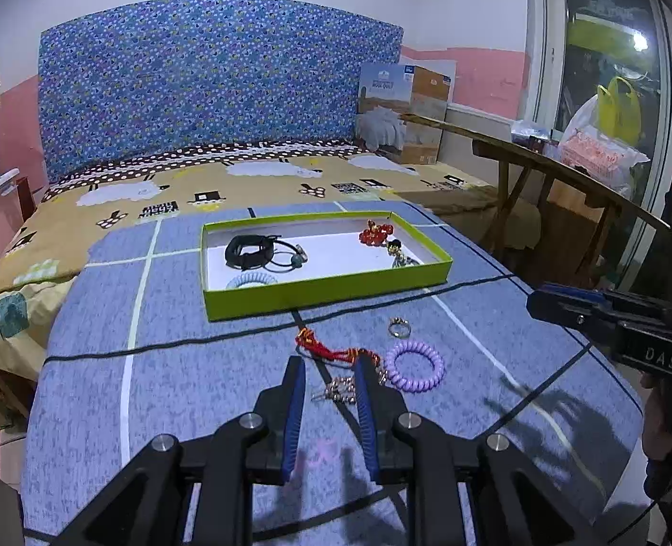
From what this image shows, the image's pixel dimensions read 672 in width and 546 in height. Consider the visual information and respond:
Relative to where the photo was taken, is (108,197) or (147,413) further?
(108,197)

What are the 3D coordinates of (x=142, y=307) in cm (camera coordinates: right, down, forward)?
(-19.4, 3.2, 24.8)

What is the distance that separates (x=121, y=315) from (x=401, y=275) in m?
0.293

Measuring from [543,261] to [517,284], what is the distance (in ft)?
3.269

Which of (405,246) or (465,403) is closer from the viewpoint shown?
(465,403)

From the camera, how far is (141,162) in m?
1.022

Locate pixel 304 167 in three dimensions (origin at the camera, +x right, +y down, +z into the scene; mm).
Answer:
(-120, -404, 1070)

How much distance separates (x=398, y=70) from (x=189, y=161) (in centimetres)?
104.0

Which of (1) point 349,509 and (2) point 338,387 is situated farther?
(2) point 338,387

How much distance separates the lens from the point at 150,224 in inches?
15.92

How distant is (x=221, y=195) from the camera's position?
0.730m

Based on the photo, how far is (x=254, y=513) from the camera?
0.386 feet

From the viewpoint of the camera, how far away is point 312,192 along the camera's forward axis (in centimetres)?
80.4

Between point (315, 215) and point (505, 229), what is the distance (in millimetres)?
896

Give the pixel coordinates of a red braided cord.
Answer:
(319, 349)

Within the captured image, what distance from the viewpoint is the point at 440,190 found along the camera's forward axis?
981 mm

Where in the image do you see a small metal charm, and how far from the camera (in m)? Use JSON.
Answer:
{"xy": [340, 390], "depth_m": 0.202}

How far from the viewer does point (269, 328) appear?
0.821 feet

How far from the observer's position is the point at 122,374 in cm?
17.7
